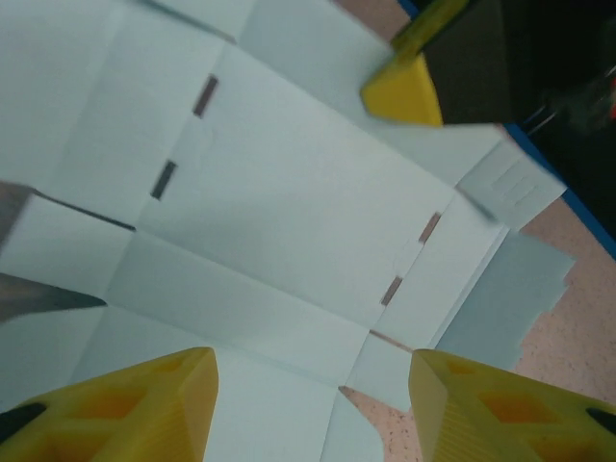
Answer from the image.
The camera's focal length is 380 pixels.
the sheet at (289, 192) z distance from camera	20.2 cm
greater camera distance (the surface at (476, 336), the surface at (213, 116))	the surface at (476, 336)
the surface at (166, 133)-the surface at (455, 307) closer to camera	the surface at (166, 133)
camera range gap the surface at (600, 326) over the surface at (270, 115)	23.9 cm
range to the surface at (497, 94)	16.5 cm
